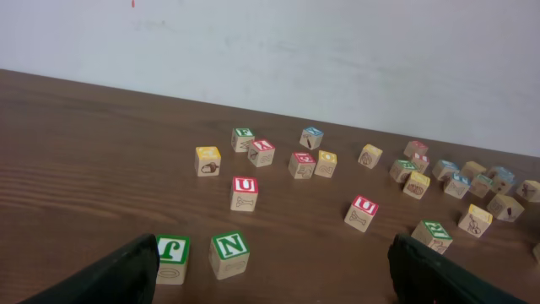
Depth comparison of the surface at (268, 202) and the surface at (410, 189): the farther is the surface at (410, 189).
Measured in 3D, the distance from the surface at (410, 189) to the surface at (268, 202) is 24.7cm.
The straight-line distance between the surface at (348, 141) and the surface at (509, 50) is 41.0cm.
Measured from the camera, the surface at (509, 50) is 59.6cm away.
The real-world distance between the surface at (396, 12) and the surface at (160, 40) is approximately 46.7cm.
